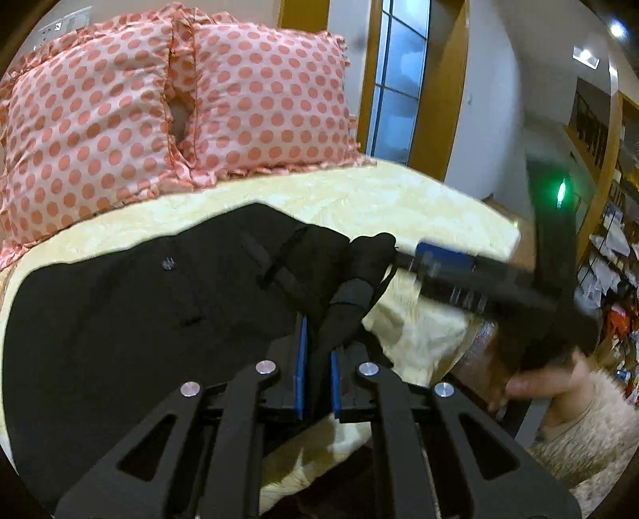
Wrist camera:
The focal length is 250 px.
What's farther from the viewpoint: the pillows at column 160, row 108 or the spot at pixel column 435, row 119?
The spot at pixel column 435, row 119.
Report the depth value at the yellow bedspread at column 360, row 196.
16.2 in.
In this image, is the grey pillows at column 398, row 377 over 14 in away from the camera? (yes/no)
Not in the image.
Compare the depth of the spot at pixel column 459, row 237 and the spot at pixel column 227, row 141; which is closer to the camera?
The spot at pixel column 459, row 237.
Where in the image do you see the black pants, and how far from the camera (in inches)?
column 140, row 304, 5.8 in
